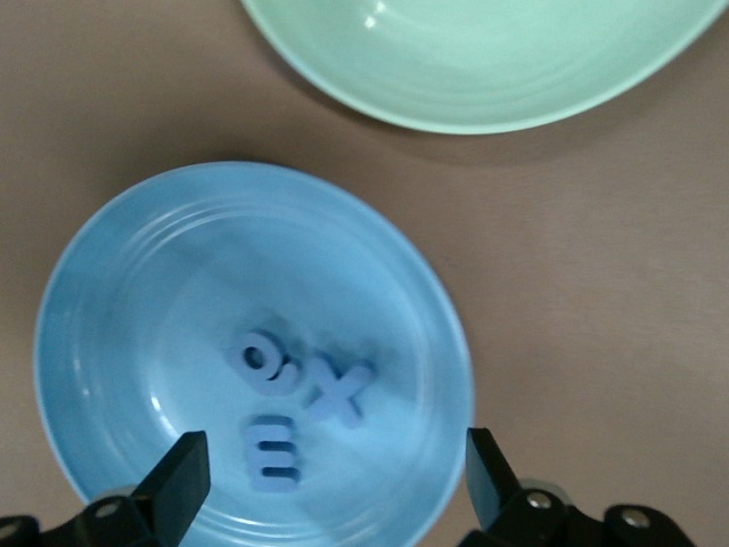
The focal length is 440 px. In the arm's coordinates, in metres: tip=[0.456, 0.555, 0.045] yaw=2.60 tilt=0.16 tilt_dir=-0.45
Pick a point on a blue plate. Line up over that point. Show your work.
Blue plate: at (125, 286)
Spot straight below the gripper: (358, 389)
Error right in the image ≈ -0.113 m
Error up in the image ≈ 0.049 m
Image right, in the arm's axes = (cos(yaw), sin(yaw)) = (cos(2.60), sin(2.60)) = (-0.857, 0.516)
Image up, in the arm's axes = (-sin(yaw), cos(yaw)) = (-0.516, -0.857)
Move = error right * image right + error up * image up = -0.113 * (-0.857, 0.516) + 0.049 * (-0.516, -0.857) = (0.072, -0.100) m
New position = tip + move = (0.456, 0.555) + (0.072, -0.100) = (0.528, 0.455) m
Length of the move = sqrt(0.072^2 + (-0.100)^2) = 0.123 m
Lined up already (within 0.02 m)? 0.123 >= 0.02, so no
